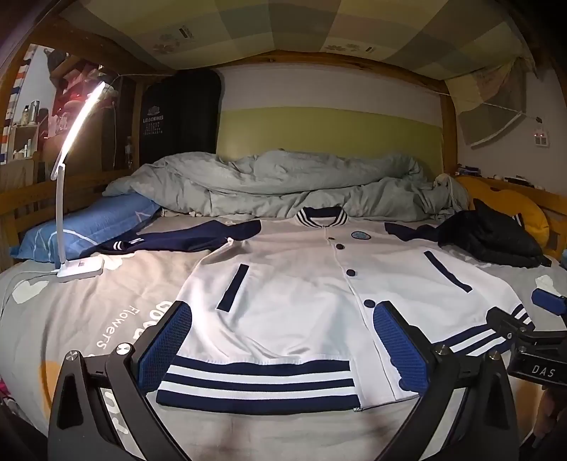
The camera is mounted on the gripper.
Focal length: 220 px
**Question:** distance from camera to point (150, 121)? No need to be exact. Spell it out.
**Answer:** One hundred centimetres

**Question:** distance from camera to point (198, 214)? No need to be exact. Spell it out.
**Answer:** Eighty-seven centimetres

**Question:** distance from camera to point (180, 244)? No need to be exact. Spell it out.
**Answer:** Fifty centimetres

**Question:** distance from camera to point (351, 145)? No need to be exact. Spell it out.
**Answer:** One hundred seven centimetres

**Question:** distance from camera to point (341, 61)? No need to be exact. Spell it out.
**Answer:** Ninety centimetres

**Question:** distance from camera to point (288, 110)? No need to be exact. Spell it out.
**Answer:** One hundred four centimetres

